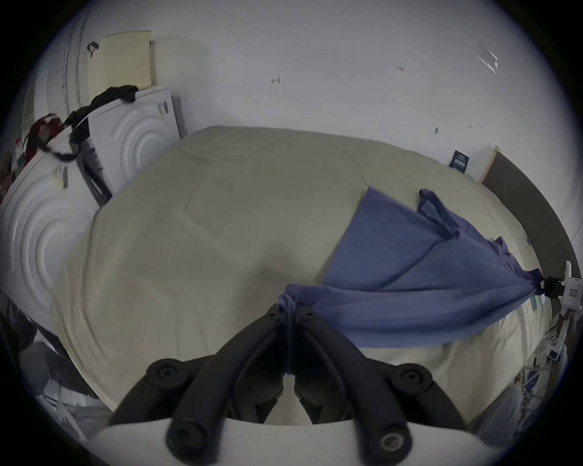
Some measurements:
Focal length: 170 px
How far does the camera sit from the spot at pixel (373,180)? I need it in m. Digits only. 0.434
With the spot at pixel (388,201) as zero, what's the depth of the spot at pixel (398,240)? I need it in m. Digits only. -0.075
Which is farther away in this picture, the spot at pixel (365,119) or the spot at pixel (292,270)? spot at pixel (365,119)
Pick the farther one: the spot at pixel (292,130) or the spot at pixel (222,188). spot at pixel (292,130)
